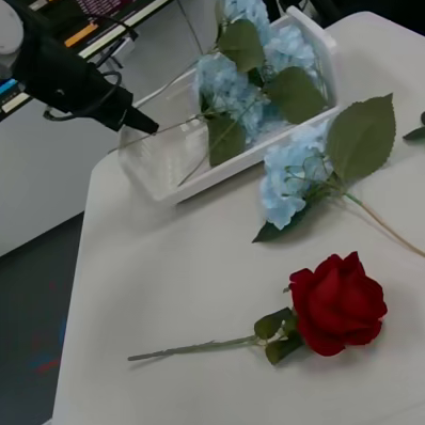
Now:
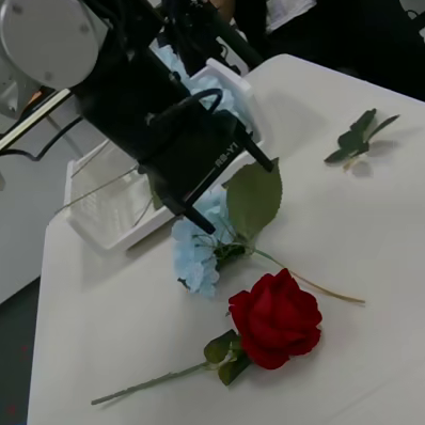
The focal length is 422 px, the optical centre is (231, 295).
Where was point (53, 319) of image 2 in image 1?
[94, 265]
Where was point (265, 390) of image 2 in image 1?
[314, 375]
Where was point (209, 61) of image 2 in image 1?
[290, 9]
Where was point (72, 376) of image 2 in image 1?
[109, 326]
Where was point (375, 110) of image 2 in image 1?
out of view
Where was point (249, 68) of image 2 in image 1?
[326, 23]
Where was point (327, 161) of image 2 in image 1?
[406, 139]
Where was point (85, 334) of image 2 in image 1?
[126, 286]
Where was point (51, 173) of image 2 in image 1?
hidden
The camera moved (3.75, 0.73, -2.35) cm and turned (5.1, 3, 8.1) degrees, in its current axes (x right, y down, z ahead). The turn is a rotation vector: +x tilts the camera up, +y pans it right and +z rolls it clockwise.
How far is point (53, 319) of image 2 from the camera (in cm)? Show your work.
Same point in image 1: (94, 265)
Lens distortion: small
Without the rotation = (94, 265) rotated by (-5.1, -3, -8.1) degrees = (69, 324)
Disparity in x = 69 - 53 = 16 px
Pixels from centre = 69 - 231 = -162 px
Depth = (focal length × move right - pixels from centre × move ahead) / disparity = (422 × 3.75 - (-162) × (-2.35)) / 16 = (1582.5 - 380.7) / 16 = 1201.8 / 16 = 75.1 cm
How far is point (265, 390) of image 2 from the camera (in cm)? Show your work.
Same point in image 1: (314, 375)
Lens distortion: small
Without the rotation = (314, 375) rotated by (-5.1, -3, -8.1) degrees = (306, 402)
Disparity in x = 306 - 265 = 41 px
Pixels from centre = 306 - 231 = 75 px
Depth = (focal length × move right - pixels from centre × move ahead) / disparity = (422 × 3.75 - 75 × (-2.35)) / 41 = (1582.5 - (-176.25)) / 41 = 1758.75 / 41 = 42.9 cm
